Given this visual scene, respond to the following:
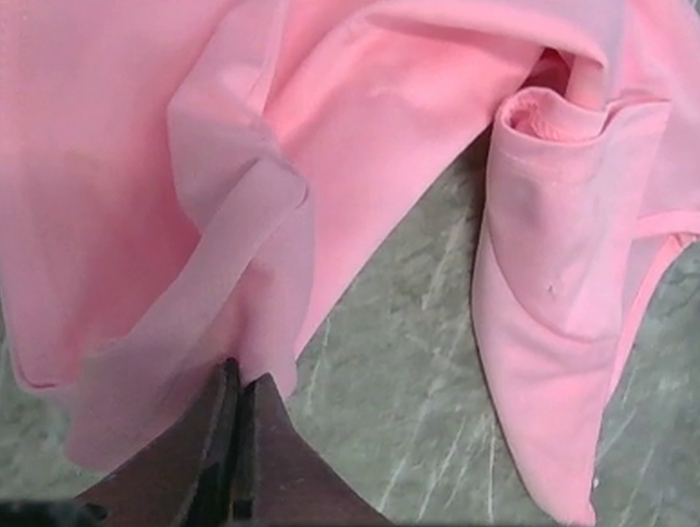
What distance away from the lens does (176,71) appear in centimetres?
25.1

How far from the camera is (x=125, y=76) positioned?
0.243 meters

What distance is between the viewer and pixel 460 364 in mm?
370

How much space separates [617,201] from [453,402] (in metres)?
0.126

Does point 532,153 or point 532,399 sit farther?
point 532,399

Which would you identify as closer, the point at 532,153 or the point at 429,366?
the point at 532,153

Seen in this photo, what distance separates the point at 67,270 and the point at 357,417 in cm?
15.8

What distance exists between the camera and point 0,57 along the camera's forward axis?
0.221 meters

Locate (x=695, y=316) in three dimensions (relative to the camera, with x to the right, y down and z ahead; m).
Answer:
(0.224, 0.035, 0.484)

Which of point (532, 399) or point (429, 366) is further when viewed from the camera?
point (532, 399)

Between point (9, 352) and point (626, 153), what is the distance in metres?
0.282

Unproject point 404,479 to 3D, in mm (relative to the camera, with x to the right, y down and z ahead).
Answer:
(27, 110, 361)

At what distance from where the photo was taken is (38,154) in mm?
231

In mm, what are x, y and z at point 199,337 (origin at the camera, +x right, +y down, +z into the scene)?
(-34, 17, 156)

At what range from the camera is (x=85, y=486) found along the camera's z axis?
265mm

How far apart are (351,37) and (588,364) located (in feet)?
0.728

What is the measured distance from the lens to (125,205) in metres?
0.247

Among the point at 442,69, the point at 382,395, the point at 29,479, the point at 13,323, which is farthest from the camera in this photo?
the point at 382,395

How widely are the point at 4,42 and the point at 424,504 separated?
0.291 meters

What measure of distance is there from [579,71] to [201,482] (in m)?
0.259

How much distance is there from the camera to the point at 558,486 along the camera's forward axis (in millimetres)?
407

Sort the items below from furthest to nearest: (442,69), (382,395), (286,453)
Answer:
(382,395) > (442,69) > (286,453)

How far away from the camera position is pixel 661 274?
433 mm
